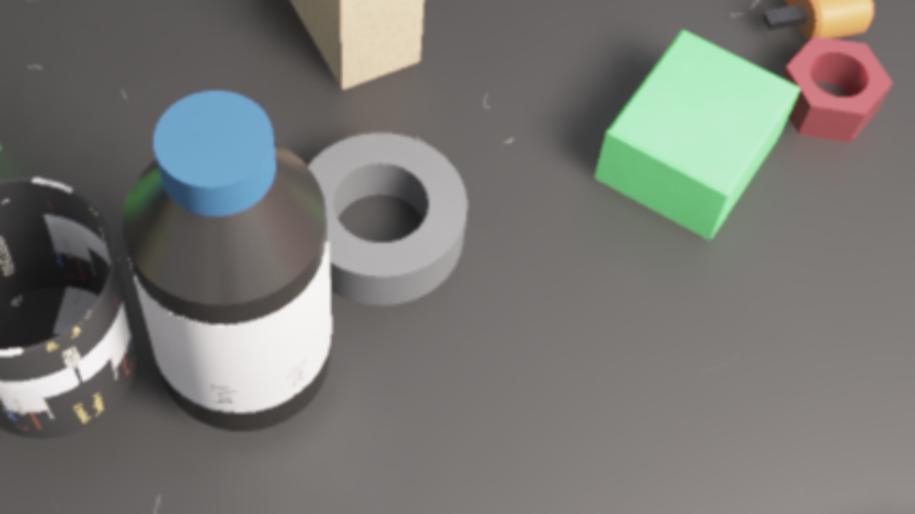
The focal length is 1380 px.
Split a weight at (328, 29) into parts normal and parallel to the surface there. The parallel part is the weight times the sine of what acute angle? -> 90°
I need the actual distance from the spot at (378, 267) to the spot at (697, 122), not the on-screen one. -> 4.7 inches
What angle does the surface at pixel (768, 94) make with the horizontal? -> 0°
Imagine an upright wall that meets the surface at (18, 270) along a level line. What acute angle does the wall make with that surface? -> 3°
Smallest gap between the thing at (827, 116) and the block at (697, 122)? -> 0.3 inches
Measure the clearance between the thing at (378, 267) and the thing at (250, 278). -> 0.3 inches
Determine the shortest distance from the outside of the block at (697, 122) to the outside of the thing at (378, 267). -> 2.0 inches
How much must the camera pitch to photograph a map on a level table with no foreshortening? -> 32°
